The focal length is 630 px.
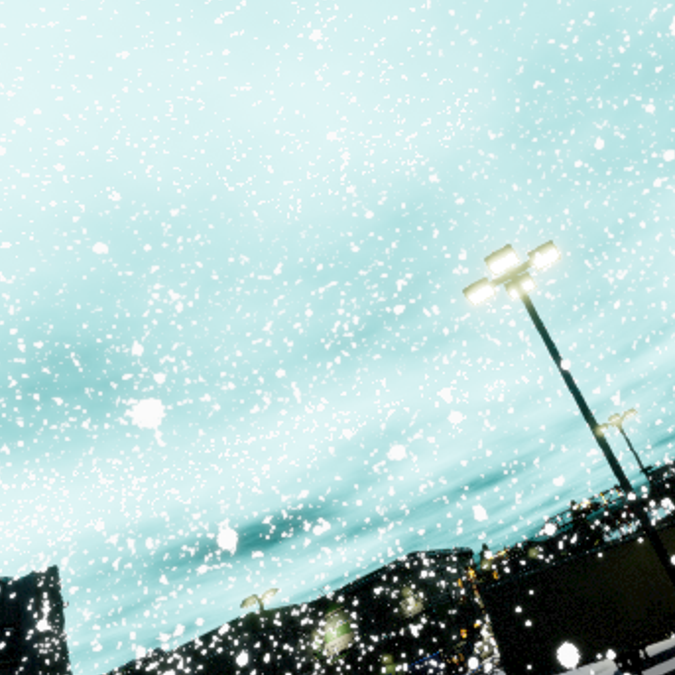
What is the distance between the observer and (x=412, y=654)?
78252 millimetres

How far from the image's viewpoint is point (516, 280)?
14.4 meters

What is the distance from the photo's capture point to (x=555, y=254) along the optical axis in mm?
14224

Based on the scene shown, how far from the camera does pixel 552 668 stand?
1931cm

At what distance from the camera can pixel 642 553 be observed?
18695mm

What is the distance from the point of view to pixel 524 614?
20.0 m

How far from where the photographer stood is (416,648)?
7795cm
